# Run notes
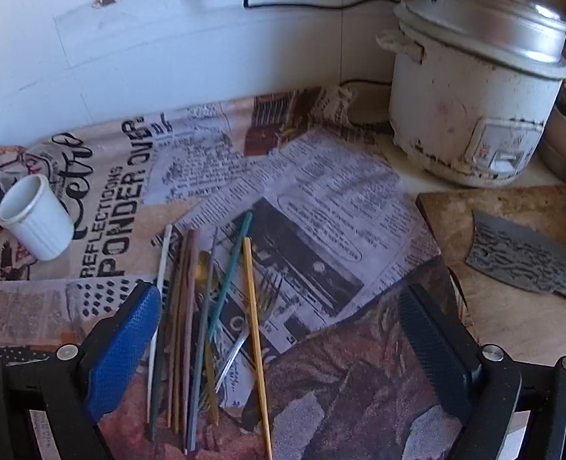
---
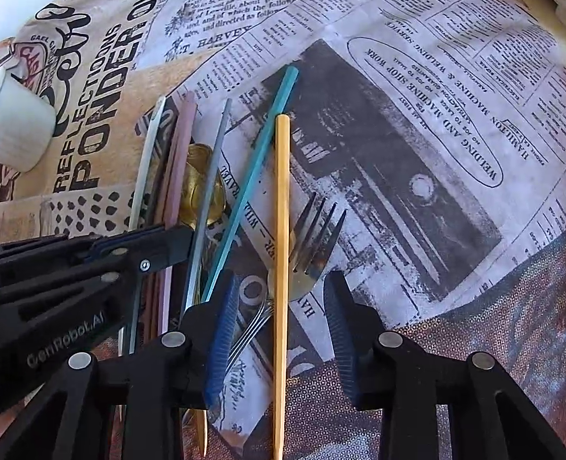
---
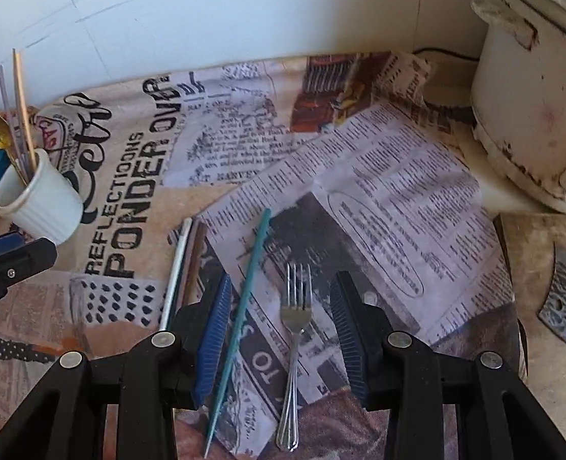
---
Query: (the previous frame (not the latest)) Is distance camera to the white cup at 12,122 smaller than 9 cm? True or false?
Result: false
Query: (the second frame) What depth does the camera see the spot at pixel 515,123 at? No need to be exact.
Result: 14 cm
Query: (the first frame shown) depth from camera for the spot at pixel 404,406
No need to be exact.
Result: 24 cm
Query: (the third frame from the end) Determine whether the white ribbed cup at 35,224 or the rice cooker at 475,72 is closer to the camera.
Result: the rice cooker
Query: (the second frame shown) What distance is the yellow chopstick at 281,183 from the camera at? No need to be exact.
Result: 16 cm
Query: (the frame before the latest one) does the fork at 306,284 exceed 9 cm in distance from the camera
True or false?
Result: true
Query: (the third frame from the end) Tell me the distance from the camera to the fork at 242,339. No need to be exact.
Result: 29 cm
